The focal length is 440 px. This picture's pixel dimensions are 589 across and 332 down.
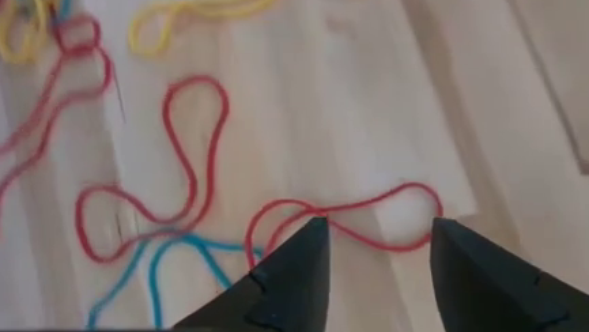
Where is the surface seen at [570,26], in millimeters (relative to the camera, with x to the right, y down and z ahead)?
(117, -59, 175)

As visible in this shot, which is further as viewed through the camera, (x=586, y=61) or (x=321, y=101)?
(x=321, y=101)

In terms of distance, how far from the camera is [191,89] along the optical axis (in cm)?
24.8

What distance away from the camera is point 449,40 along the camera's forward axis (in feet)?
0.639

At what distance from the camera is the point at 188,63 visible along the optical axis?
25.0 cm

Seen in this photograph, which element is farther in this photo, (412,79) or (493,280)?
(412,79)

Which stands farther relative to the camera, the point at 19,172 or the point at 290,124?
the point at 19,172

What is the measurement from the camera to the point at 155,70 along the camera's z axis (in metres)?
0.258

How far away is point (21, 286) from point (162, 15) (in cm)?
18.0

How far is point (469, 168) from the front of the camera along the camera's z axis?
0.186 m

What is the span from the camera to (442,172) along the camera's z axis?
0.624ft

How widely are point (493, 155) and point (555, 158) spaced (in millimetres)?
25

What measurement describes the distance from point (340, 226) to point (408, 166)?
0.138ft

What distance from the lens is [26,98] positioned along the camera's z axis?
0.295 metres

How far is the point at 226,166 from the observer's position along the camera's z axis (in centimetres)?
23.4

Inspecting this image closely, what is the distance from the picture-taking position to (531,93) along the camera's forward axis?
179 mm

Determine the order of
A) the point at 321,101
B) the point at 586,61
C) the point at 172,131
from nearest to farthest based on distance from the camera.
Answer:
the point at 586,61, the point at 321,101, the point at 172,131

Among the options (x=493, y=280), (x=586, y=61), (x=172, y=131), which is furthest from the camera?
(x=172, y=131)

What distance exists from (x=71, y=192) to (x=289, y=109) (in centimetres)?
14.3

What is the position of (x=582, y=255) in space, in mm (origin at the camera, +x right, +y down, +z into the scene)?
(116, 36, 165)

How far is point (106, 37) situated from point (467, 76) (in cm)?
20.8

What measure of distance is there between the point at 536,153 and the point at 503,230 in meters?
0.035

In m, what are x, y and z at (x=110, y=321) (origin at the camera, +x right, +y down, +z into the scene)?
(-0.099, 0.085, 0.253)
